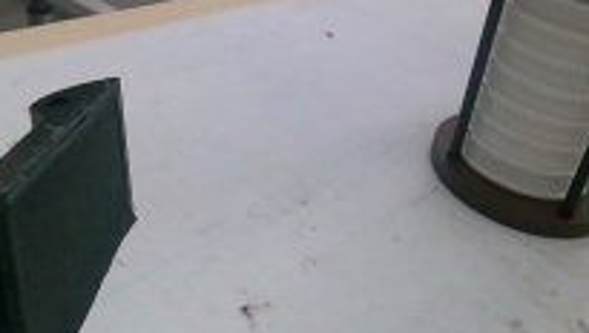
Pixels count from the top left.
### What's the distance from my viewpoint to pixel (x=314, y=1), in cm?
That's 54.4 centimeters.

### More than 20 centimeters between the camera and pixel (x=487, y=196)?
Yep

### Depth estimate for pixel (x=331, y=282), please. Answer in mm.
Depth: 274 millimeters.

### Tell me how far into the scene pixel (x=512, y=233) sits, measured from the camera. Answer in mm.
About 317 millimeters.

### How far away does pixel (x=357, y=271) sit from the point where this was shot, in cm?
That's 28.2 centimeters.

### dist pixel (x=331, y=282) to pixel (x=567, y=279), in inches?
Approximately 4.5 inches.

